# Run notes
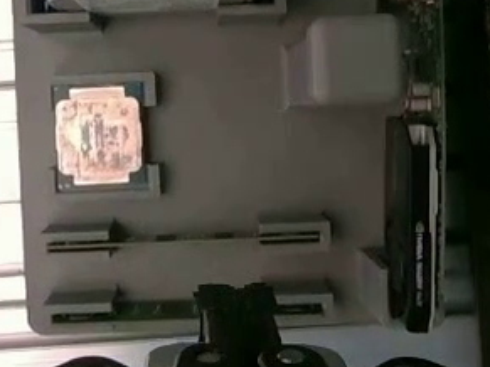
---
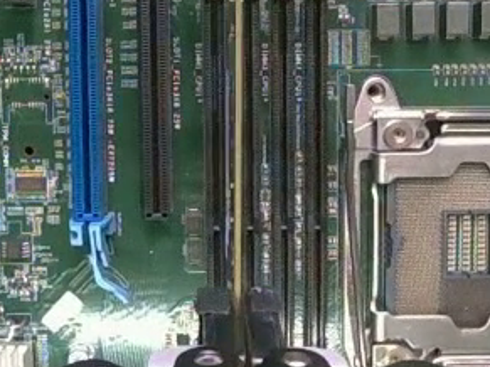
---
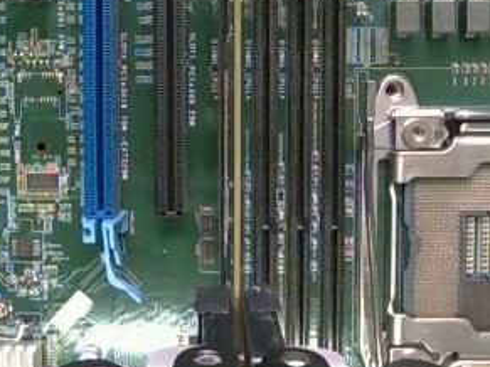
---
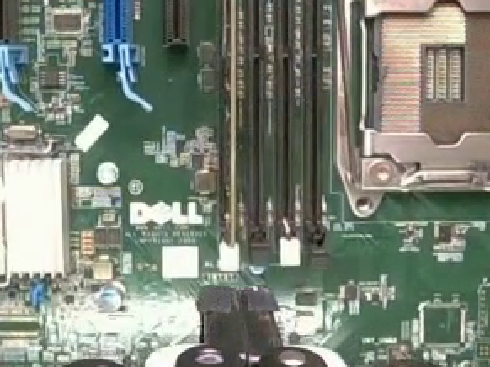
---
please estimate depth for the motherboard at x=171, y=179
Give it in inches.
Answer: 9.5 in.
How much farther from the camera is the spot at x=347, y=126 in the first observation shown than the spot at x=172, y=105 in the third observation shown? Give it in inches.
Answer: 6.0 in.
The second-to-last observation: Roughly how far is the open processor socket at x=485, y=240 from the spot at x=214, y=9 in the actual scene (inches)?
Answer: 4.2 in.
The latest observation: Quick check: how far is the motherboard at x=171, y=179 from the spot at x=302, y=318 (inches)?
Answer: 2.8 in.
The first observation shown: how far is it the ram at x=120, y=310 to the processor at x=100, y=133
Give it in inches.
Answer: 3.6 in.
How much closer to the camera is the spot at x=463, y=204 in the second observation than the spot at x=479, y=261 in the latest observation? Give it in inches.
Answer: 1.7 in.
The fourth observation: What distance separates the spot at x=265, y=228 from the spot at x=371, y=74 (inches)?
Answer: 2.6 in.
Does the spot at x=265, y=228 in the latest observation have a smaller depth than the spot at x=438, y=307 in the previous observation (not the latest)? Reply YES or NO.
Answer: NO.
